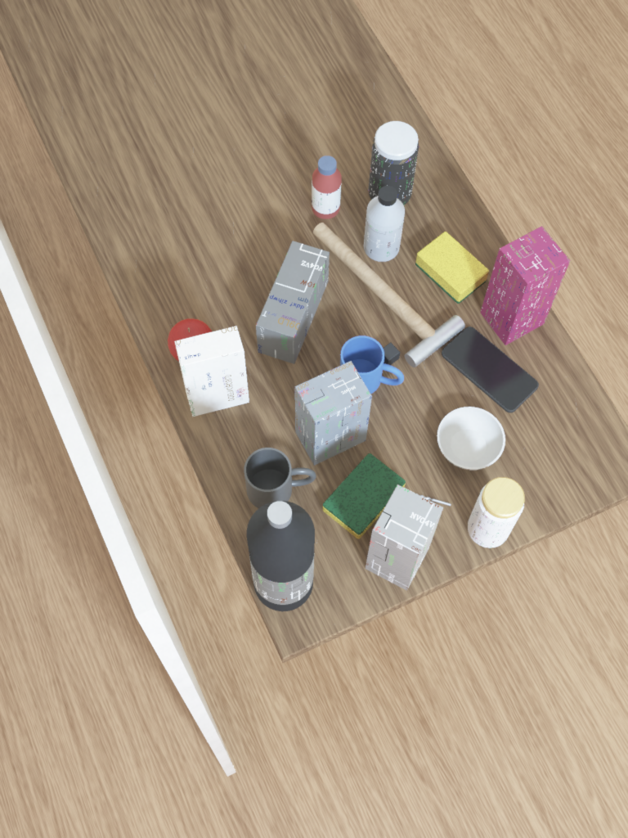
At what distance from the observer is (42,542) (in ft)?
8.217

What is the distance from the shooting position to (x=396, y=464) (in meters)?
1.684

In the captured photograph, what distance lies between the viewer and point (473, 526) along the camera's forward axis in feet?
5.241

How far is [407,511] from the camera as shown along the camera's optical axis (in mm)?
1459

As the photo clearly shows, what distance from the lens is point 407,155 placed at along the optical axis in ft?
5.747

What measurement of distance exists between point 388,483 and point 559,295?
132.6 centimetres

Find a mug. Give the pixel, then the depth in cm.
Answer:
[369, 361], 175.3 cm

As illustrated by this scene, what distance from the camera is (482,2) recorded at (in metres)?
3.196

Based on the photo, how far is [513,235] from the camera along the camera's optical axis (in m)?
2.864

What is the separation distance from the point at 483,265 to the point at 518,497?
0.460m

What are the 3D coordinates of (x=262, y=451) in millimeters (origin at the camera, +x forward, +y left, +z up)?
(1607, 76, -48)

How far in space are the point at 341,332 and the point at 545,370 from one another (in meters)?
0.337

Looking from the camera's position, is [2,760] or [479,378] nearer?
[479,378]

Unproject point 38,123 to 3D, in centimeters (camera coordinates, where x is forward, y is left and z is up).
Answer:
(194.7, 49.4, 52.9)

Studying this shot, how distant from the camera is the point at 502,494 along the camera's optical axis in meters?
1.512

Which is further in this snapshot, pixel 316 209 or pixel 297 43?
pixel 297 43

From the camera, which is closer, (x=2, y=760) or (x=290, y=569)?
(x=290, y=569)

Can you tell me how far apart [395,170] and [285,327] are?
0.333m
